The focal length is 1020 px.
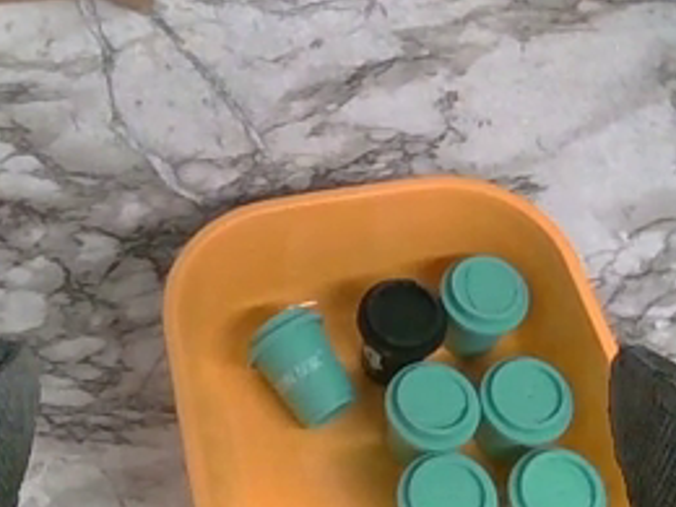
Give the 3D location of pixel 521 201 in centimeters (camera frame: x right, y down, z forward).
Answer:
(7.4, -2.1, 41.4)

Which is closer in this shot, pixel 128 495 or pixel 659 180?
pixel 128 495

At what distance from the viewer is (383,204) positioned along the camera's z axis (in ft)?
1.35

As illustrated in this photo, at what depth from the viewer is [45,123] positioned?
0.50 m

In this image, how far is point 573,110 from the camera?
0.53 meters

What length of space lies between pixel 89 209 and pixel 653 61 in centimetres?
31.4

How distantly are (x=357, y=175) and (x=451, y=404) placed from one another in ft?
0.49

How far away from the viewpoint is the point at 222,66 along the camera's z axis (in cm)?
52.8

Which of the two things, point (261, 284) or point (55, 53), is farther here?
point (55, 53)

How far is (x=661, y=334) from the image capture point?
0.46 meters

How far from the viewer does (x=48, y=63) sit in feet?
1.70

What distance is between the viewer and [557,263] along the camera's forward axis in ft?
1.33

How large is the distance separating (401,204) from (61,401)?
16.2 cm

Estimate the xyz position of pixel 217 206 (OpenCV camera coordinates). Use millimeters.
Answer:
(-57, -22, 480)

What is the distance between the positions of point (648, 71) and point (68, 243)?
321 mm

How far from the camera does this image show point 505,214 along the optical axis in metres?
0.42

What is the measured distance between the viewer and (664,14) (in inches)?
22.86

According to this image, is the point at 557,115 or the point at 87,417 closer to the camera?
the point at 87,417

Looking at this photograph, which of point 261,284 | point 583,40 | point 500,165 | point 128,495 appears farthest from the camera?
point 583,40

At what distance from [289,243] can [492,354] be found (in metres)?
0.10

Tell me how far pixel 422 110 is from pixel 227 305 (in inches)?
6.50

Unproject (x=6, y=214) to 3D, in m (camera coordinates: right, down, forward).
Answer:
(-0.153, -0.018, 0.467)

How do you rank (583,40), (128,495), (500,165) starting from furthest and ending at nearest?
1. (583,40)
2. (500,165)
3. (128,495)
